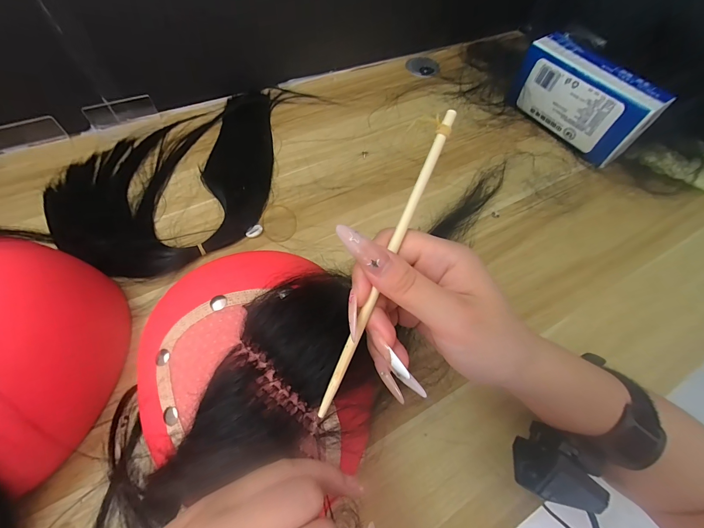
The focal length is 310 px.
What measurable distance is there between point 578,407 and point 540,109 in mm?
437

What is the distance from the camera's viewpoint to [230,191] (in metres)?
0.37

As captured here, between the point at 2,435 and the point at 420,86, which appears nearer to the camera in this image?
the point at 2,435

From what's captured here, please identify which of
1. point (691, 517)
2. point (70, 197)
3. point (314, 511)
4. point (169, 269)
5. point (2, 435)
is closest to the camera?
point (314, 511)

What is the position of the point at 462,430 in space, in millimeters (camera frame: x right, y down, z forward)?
(93, 140, 264)

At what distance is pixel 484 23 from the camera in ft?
1.94

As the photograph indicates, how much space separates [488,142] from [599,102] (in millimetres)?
132

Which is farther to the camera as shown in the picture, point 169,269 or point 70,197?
point 70,197

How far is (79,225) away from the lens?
34.4cm

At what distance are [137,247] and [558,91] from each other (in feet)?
1.85

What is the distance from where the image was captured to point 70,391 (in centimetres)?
22.2

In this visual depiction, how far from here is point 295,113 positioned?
1.527 feet

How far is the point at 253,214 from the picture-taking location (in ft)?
1.21

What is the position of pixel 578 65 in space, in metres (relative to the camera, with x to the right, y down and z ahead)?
(0.295, -0.259, 0.411)

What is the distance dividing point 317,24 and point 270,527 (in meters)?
0.87

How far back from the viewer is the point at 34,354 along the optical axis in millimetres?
206

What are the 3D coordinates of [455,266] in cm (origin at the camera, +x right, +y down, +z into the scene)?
(5.4, 0.2, 16.4)

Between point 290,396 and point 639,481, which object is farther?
point 639,481

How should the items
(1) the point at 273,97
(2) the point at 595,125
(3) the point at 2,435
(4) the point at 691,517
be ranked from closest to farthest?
(3) the point at 2,435, (4) the point at 691,517, (2) the point at 595,125, (1) the point at 273,97

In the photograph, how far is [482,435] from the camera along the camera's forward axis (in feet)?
0.86

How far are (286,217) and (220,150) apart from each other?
0.450 feet

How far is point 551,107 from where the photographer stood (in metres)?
0.45

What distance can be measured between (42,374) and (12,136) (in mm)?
364
